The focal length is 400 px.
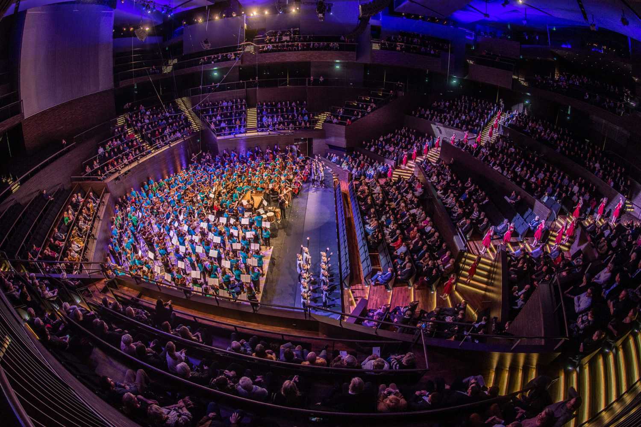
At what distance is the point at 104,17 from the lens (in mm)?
20562

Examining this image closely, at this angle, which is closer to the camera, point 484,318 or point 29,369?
point 29,369

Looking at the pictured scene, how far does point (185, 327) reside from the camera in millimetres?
7262

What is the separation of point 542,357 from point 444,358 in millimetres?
1682

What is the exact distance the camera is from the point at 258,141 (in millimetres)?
26734

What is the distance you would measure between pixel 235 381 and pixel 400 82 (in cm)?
2763

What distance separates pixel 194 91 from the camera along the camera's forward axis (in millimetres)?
28500

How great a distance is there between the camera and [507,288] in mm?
10359

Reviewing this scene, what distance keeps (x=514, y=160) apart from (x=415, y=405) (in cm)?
1567

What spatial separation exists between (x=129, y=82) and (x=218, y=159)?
675cm

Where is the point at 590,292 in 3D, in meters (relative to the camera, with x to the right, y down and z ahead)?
(5.38, 1.57, 8.04)

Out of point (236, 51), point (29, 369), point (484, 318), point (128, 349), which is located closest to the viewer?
point (29, 369)

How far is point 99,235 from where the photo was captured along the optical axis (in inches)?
617

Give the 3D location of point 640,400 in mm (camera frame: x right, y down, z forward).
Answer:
(3893, 2281, 4906)

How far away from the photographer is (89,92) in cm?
2053

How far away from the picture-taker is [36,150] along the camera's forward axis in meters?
17.8

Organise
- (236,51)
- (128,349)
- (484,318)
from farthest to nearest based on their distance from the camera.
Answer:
(236,51), (484,318), (128,349)

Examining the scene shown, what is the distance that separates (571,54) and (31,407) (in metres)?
28.0

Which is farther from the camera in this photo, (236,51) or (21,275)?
(236,51)

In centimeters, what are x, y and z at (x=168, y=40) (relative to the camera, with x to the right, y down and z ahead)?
(-1218, -1389, 3231)

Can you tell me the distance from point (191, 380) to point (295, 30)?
28.9 m

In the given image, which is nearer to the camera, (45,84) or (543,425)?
(543,425)

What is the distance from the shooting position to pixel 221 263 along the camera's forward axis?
13.2 meters
